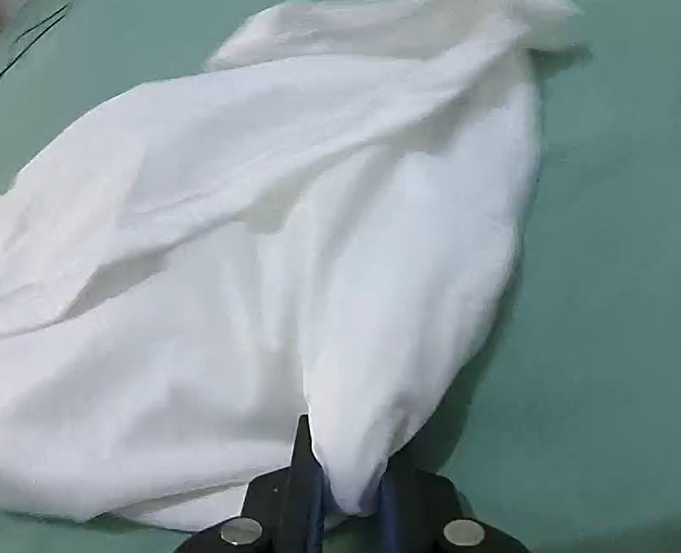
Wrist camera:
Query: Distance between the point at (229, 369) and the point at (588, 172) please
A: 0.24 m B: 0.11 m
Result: B
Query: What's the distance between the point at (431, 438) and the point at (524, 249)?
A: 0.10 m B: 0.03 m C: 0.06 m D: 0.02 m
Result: C
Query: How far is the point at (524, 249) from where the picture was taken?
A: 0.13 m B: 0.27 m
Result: A
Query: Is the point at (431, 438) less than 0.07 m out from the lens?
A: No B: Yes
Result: A
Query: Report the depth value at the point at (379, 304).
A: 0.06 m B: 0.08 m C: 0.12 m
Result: C
